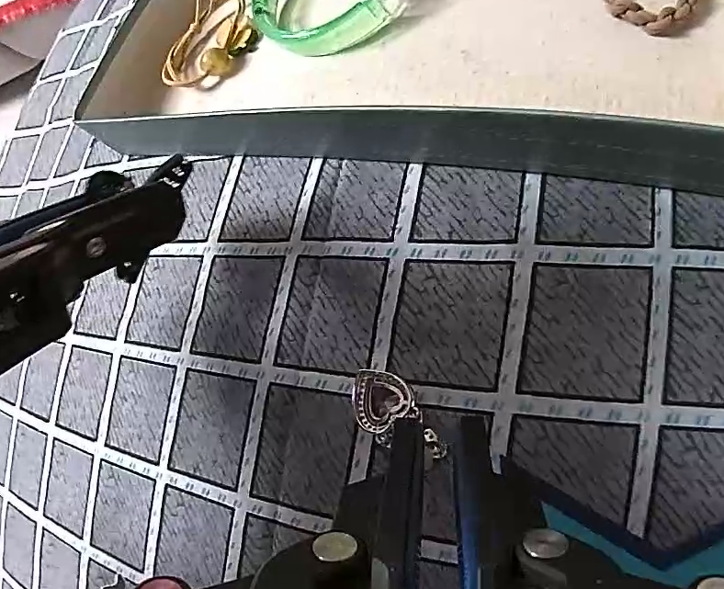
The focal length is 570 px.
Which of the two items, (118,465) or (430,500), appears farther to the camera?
(118,465)

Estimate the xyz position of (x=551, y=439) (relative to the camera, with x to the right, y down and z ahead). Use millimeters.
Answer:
(49, 38, 139)

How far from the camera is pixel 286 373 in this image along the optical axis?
0.180 meters

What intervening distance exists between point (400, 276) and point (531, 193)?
4.7 cm

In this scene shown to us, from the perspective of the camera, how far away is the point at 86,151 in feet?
0.924

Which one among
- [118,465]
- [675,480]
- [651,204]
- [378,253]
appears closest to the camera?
[675,480]

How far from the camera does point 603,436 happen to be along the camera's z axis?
13.3 centimetres

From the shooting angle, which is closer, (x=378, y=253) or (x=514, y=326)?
(x=514, y=326)

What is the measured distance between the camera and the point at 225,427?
18.4 cm

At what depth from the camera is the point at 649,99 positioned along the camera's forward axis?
15.0 cm

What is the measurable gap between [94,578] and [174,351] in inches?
4.11

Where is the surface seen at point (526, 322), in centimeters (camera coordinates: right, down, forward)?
(4.5, 0.8, 15.1)

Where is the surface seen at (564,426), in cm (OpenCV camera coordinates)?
(5.2, 3.5, 13.8)

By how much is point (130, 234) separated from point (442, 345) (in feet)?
0.309

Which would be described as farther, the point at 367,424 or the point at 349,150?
the point at 349,150

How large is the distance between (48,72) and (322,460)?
0.353 metres

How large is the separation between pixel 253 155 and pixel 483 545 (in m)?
0.178

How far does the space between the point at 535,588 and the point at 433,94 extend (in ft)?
0.522

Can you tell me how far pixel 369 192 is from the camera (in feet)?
0.611

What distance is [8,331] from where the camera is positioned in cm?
9.6

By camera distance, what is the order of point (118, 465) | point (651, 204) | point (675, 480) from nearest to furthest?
point (675, 480)
point (651, 204)
point (118, 465)

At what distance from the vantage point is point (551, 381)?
0.469 ft

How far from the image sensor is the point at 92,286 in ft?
0.789
